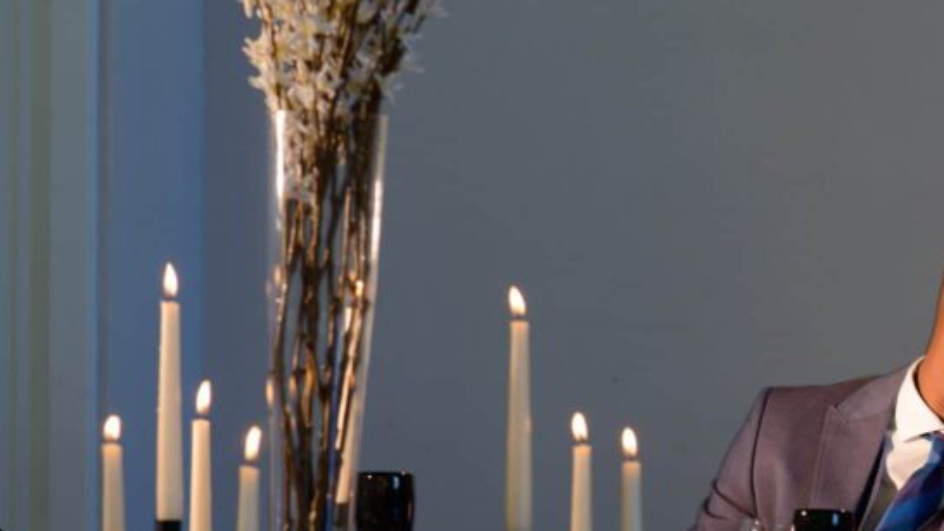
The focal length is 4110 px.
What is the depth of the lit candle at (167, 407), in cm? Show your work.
Endpoints: (170, 262), (169, 522)
Real size ~ 24.9 cm
Size in the image = sqrt((170 - 169)**2 + (522 - 262)**2) = 260 px
Distance = focal length * real size / size in the image = 4110 * 24.9 / 260 = 393.6 cm
